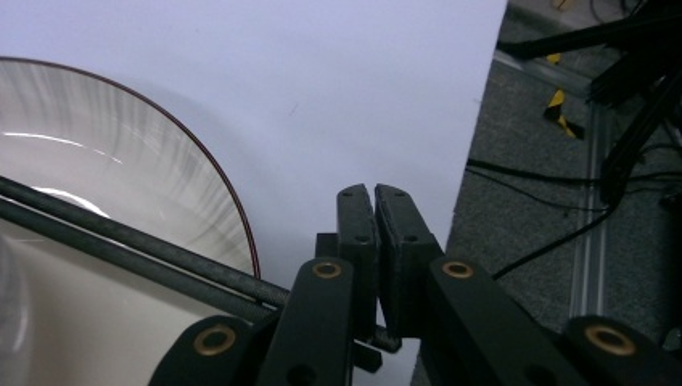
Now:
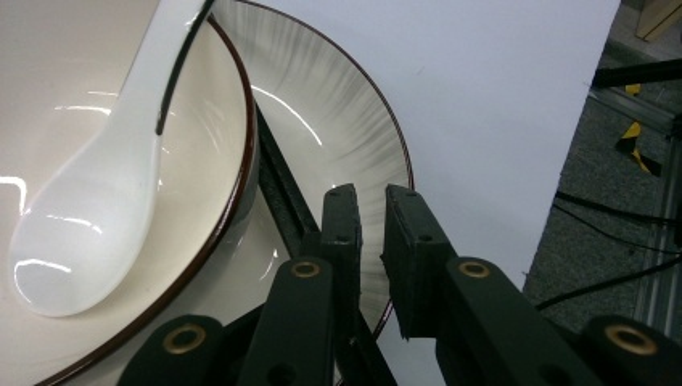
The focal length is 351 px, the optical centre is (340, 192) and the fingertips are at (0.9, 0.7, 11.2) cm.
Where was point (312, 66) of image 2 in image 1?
[143, 134]
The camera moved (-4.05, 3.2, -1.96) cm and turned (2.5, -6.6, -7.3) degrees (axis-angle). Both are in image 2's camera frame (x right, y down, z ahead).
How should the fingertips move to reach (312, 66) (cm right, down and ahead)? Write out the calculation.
Match in image 1: (143, 134)
Lens distortion: small
With the camera's turn undone = (143, 134) rotated by (-2.5, 6.6, 7.3) degrees = (202, 132)
Parallax in x = 202 - 312 = -110 px
Pixels from centre = 202 - 340 = -138 px
Depth = (focal length × move right - pixels from centre × move ahead) / parallax = (351 × (-4.05) - (-138) × (-1.96)) / (-110) = (-1421.55 - 270.48) / (-110) = -1692.03 / (-110) = 15.4 cm
Right of the camera = (x - centre x) × depth / focal length = (312 - 340) × 15.4 / 351 = -1.2 cm
Down from the camera = (y - centre y) × depth / focal length = (66 - 192) × 15.4 / 351 = -5.5 cm
Offset = (right, down, depth) - fingertips = (-1.2, -5.5, 15.4) - (0.9, 0.7, 11.2) = (-2.1, -6.2, 4.2) cm
Would closing now pinch that exact spot? no
